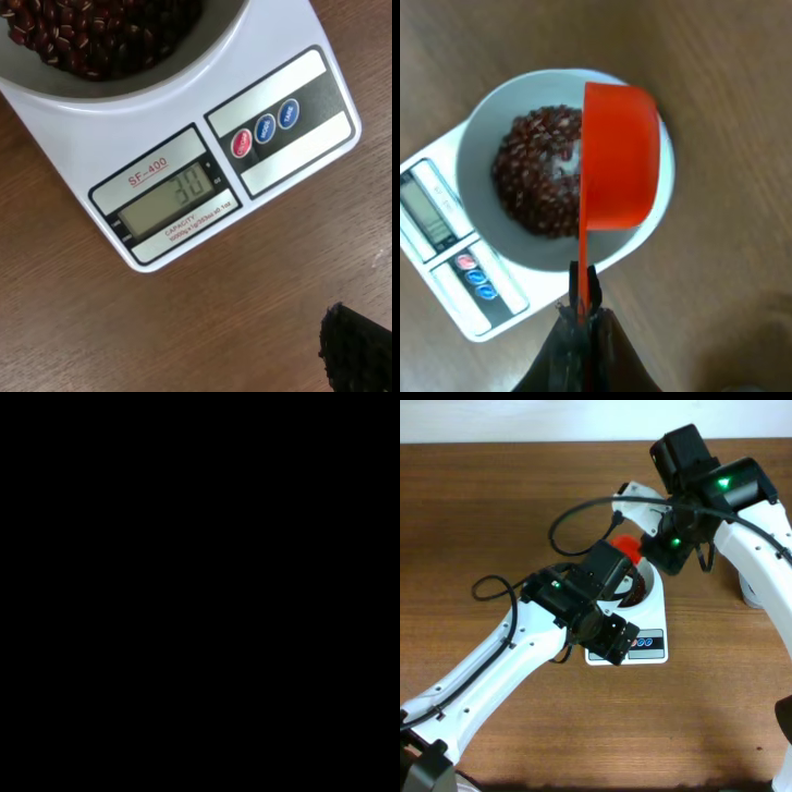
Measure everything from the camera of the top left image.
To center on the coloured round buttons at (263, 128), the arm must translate right.
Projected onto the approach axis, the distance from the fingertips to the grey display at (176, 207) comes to 103 millimetres.
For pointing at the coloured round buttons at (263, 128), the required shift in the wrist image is up.
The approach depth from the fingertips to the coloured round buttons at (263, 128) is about 115 millimetres.
